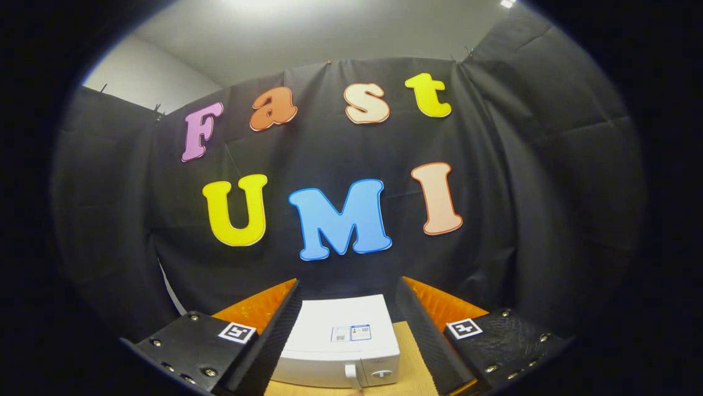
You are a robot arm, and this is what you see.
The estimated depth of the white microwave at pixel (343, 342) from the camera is 32.0 cm.
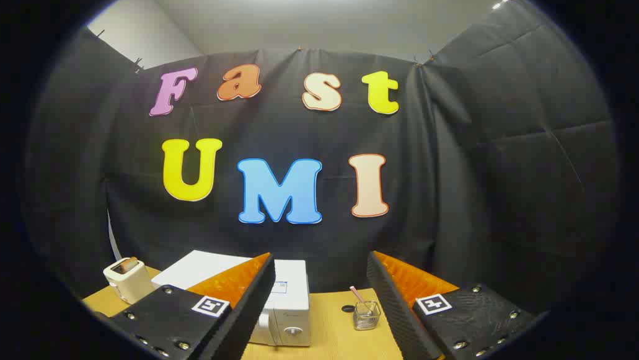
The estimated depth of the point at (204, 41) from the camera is 153.7 cm.
